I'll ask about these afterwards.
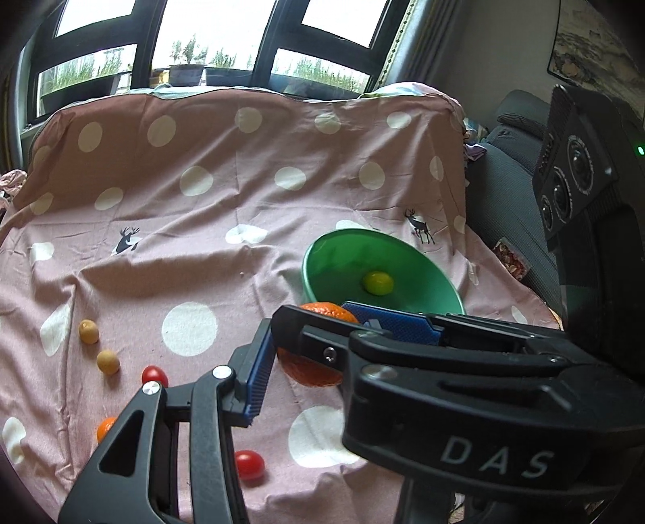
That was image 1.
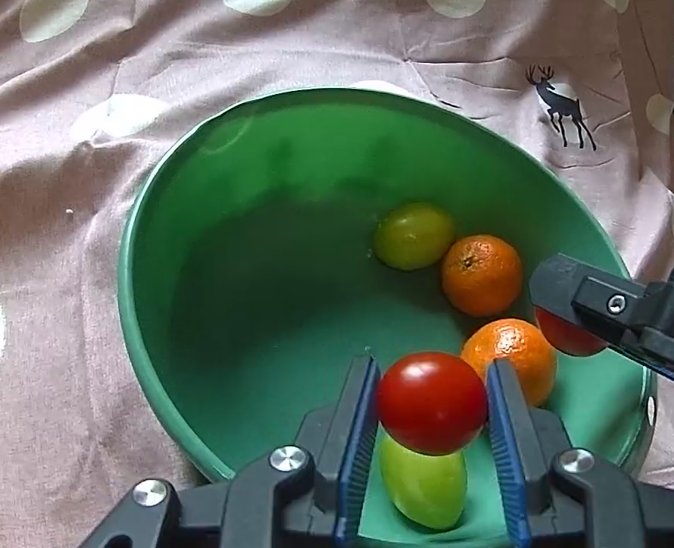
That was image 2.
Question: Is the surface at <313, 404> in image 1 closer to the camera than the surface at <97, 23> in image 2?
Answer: Yes

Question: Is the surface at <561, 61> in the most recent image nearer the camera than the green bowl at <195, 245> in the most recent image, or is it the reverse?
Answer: green bowl at <195, 245> in the most recent image

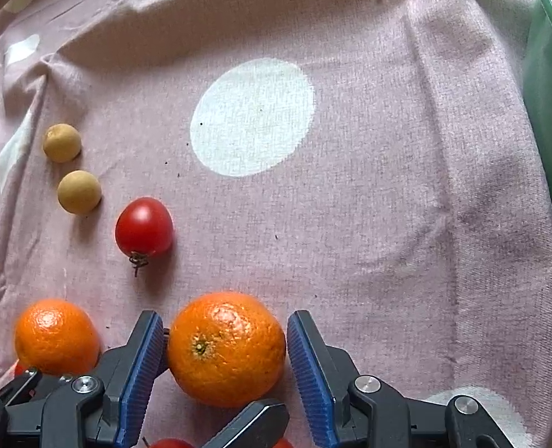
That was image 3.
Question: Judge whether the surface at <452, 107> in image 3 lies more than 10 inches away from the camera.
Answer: No

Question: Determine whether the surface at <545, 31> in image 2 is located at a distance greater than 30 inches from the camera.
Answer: No

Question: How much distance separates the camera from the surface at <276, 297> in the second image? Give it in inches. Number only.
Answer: 8.7

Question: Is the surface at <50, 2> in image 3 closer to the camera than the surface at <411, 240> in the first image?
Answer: Yes

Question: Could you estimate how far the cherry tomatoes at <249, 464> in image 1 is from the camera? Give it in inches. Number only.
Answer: 5.5

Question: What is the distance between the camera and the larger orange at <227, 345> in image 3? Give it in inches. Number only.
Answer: 4.0

